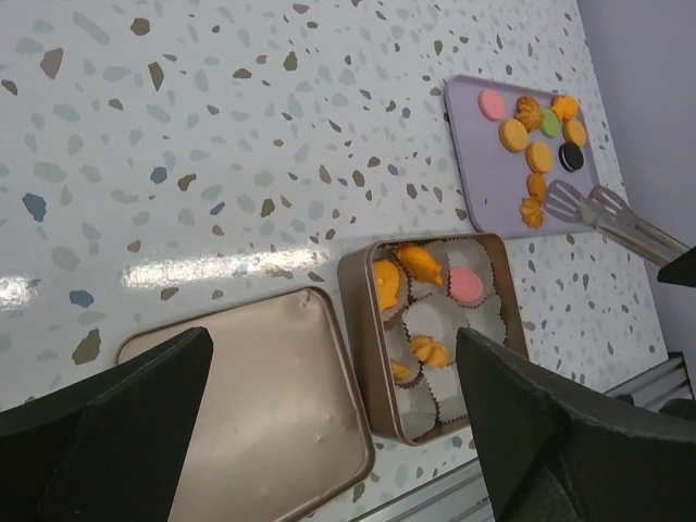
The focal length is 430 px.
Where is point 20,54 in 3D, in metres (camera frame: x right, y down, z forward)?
(-0.250, -0.157, 0.314)

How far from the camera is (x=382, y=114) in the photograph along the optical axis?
486 mm

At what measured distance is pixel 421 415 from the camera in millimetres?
410

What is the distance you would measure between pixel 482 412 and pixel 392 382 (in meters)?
0.25

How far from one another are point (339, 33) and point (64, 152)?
0.31 m

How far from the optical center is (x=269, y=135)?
1.337 feet

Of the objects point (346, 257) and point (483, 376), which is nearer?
point (483, 376)

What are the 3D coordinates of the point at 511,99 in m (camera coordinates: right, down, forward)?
(0.229, -0.241, 0.615)

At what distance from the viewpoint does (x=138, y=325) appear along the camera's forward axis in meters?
0.32

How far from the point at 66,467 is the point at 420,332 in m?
0.38

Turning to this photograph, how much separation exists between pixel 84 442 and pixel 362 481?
36.2 cm

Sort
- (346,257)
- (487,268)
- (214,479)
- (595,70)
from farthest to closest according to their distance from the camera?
(595,70)
(487,268)
(346,257)
(214,479)

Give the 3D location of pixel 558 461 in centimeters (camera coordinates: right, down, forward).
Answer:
(3.7, 3.6, 7.6)

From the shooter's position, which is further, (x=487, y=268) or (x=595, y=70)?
(x=595, y=70)

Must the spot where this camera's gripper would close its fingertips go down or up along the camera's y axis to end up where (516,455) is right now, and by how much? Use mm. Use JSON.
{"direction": "down", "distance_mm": 19}

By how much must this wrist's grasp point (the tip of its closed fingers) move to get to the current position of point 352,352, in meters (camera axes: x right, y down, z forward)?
(0.006, 0.060, 0.259)

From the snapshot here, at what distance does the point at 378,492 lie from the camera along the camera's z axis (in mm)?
399

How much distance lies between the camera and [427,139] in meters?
0.52

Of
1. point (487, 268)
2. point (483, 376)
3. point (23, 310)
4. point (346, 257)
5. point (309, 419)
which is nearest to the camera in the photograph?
point (483, 376)

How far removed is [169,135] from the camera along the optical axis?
35.9cm

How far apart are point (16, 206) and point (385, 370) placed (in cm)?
30.4

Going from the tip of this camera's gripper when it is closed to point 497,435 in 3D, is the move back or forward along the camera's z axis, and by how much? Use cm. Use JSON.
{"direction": "back", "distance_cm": 4.1}

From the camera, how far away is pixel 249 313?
36.5 cm

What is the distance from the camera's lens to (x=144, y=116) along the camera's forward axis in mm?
351

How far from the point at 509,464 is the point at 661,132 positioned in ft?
2.73

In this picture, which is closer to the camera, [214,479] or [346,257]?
[214,479]

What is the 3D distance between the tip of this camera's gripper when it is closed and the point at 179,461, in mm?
60
